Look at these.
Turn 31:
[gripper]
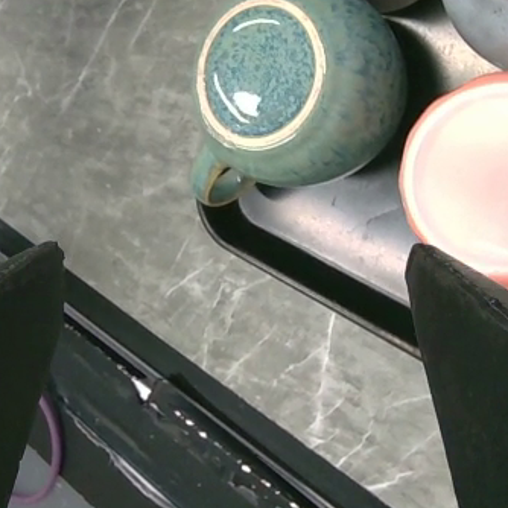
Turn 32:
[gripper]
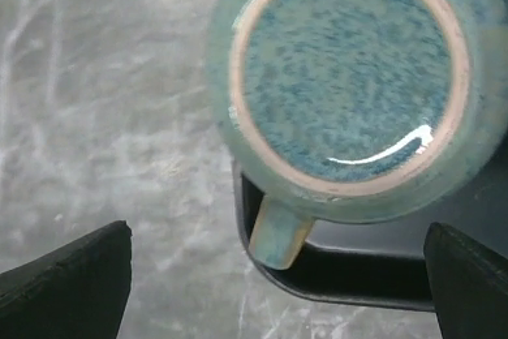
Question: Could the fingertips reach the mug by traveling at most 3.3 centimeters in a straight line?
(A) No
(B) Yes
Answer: A

